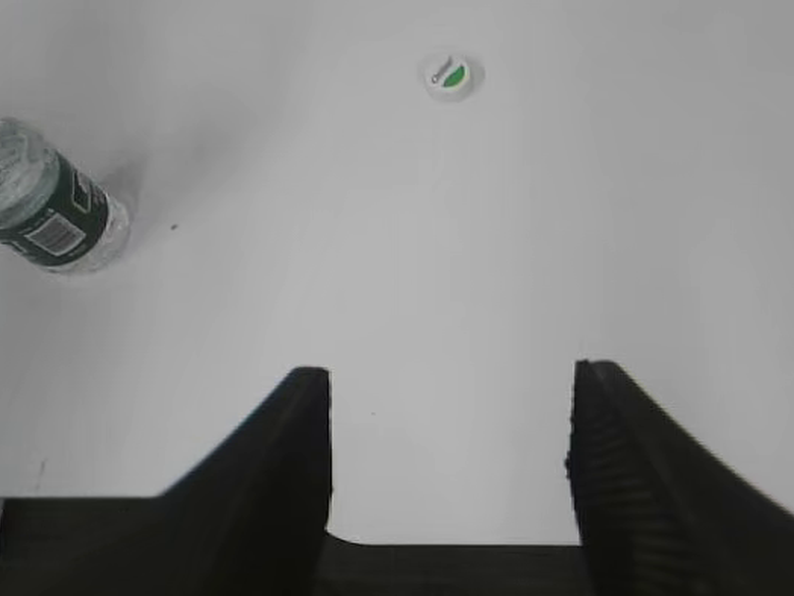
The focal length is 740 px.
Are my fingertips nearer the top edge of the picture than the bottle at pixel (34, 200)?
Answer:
no
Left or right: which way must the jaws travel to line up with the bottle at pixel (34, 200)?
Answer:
left
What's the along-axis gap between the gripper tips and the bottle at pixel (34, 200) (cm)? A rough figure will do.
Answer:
approx. 28 cm
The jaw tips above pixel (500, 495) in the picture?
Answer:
yes
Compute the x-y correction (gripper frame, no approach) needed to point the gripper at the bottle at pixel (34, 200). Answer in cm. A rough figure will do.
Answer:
21 cm to the left; 6 cm down
